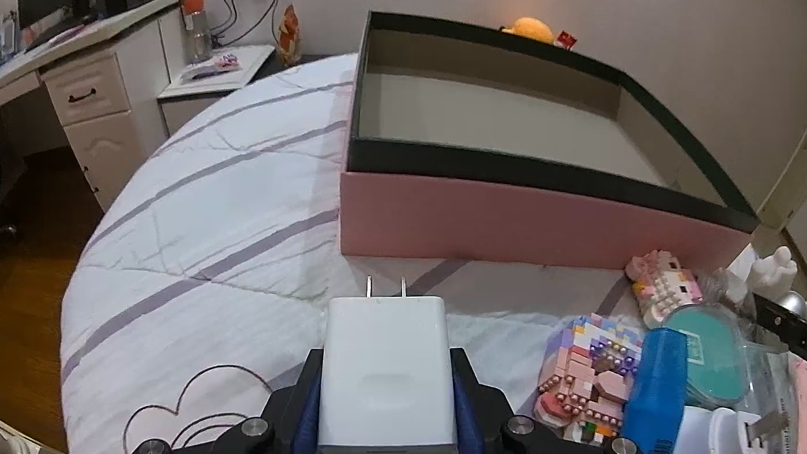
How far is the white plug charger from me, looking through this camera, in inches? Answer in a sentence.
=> The range from the camera to the white plug charger is 3.9 inches.
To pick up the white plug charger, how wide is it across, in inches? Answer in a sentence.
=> The white plug charger has a width of 1.5 inches.
